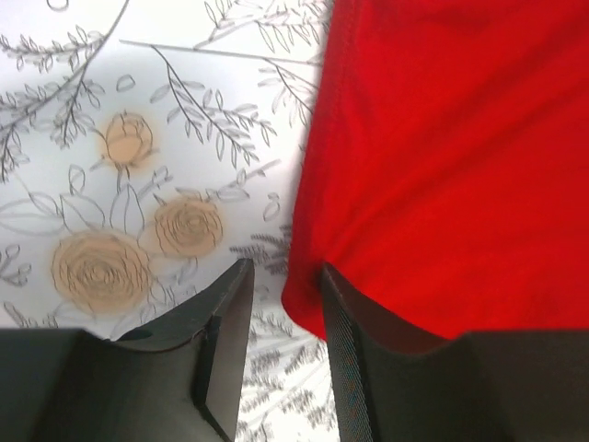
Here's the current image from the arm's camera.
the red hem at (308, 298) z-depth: 15.7 centimetres
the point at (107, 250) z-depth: 14.4 centimetres
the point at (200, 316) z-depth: 8.7 centimetres
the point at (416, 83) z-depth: 13.6 centimetres
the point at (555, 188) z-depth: 15.8 centimetres
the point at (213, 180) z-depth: 14.0 centimetres
